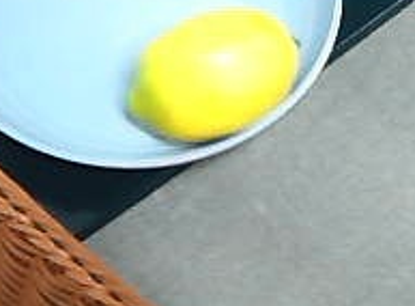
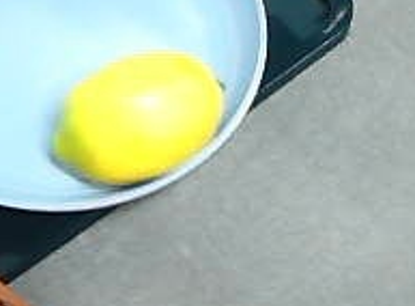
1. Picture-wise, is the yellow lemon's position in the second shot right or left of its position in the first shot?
left
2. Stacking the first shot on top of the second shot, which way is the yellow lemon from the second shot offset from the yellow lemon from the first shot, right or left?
left
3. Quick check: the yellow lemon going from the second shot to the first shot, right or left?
right
